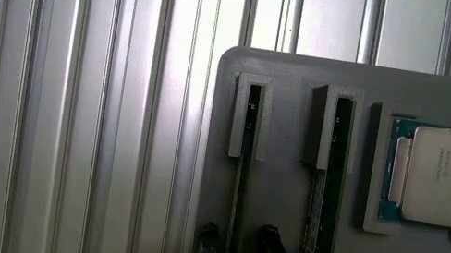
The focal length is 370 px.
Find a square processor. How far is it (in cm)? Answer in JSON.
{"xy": [444, 173], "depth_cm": 15.6}
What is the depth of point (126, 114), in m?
0.180
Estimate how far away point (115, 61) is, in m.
0.180
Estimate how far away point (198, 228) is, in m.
0.173
